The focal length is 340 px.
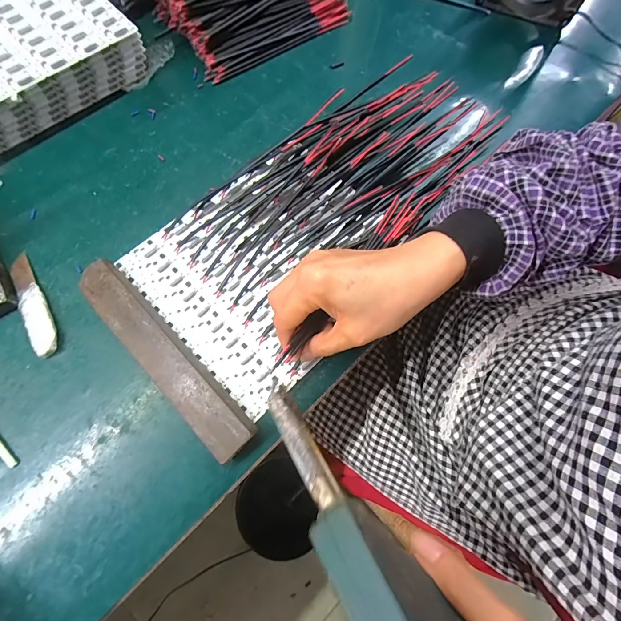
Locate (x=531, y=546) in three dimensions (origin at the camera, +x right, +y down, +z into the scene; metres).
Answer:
(0.136, 0.145, 0.210)

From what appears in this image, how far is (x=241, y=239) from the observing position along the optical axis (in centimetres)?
33.0

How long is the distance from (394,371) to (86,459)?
0.313m

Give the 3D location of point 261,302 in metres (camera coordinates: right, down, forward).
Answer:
(-0.045, -0.007, 0.313)

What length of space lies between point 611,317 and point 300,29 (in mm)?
458

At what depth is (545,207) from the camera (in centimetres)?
22.5

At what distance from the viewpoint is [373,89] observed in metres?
0.402

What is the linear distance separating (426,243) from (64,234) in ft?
1.084

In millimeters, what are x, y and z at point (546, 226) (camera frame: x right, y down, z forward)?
(161, -57, 233)

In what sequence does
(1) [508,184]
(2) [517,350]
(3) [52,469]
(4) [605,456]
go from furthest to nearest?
(2) [517,350]
(3) [52,469]
(1) [508,184]
(4) [605,456]

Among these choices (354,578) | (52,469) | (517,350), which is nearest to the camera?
(354,578)

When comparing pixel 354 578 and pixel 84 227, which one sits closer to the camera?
pixel 354 578

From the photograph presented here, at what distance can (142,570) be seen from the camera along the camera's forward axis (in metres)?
0.247

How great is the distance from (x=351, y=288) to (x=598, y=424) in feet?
0.531

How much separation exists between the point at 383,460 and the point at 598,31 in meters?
0.584

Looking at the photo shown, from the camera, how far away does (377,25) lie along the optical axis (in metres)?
0.424

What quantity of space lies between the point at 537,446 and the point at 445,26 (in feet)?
1.613

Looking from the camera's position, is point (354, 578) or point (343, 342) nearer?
point (354, 578)

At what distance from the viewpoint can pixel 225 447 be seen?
26.0cm

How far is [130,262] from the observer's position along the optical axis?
0.320 metres

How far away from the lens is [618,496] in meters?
0.174

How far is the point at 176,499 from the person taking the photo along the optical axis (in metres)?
0.261
